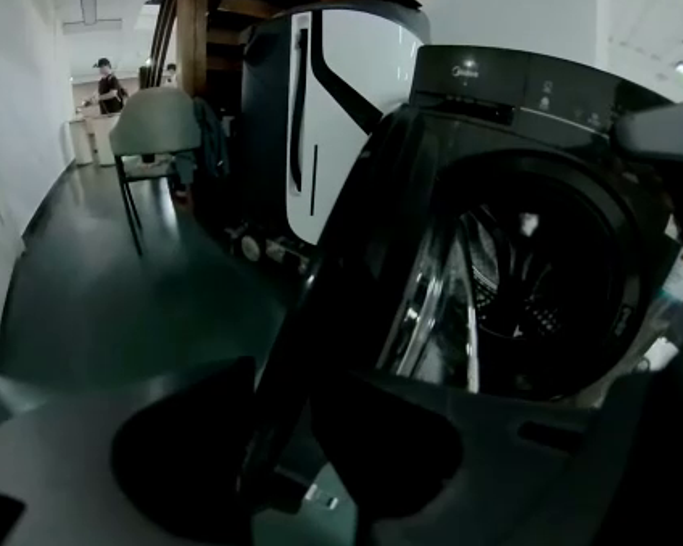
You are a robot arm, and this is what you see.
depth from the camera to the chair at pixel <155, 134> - 677mm.
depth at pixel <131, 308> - 743mm.
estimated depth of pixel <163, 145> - 728mm.
